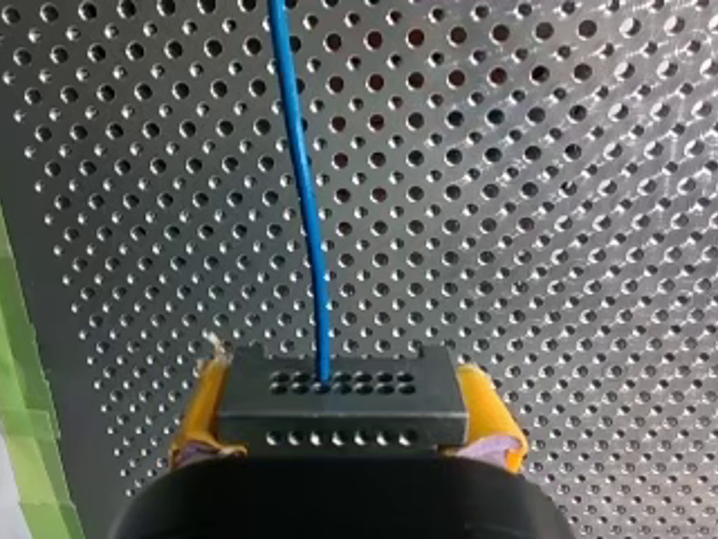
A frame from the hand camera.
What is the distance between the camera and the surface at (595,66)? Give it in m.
That's 0.336 m.
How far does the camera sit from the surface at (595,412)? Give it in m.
It's about 0.440 m away.
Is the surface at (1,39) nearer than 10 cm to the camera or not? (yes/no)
no
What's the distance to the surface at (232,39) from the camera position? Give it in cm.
The depth is 33.6 cm.
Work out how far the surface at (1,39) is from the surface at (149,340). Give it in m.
About 0.189 m, straight-line.
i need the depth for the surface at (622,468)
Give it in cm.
The camera is 45.9 cm from the surface at (622,468).
